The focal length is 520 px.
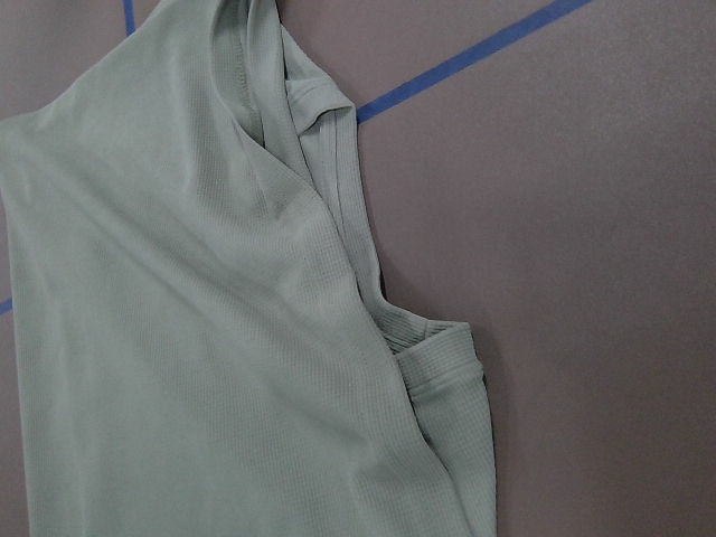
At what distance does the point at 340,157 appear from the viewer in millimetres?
304

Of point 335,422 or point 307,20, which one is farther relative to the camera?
point 307,20

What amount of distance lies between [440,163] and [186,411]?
8.35 inches

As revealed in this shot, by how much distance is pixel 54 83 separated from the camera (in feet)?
1.570

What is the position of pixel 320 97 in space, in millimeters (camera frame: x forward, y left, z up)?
(310, 23, 101)

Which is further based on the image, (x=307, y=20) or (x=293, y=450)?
(x=307, y=20)

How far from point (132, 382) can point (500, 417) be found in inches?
9.57

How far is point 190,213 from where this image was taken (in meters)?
0.338

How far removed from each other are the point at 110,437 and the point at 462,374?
0.251 m

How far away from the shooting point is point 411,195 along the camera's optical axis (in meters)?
0.281

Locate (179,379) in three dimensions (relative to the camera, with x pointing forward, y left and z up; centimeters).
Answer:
(32.6, 11.3, -7.1)

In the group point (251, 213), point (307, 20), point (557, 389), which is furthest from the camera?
point (307, 20)

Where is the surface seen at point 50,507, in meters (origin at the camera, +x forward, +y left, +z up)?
(0.363, 0.218, -0.170)

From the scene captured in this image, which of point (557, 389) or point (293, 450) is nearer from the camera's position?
point (557, 389)

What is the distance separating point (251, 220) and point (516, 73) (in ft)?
0.562

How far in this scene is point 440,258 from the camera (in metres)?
0.267

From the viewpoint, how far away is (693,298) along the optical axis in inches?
8.30

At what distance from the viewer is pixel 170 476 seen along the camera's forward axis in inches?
12.51

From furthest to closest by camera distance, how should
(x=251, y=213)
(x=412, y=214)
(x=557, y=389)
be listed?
1. (x=251, y=213)
2. (x=412, y=214)
3. (x=557, y=389)

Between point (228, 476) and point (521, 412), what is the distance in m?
0.169

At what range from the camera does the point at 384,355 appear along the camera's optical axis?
25.0cm

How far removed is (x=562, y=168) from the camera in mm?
246

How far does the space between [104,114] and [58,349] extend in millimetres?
192
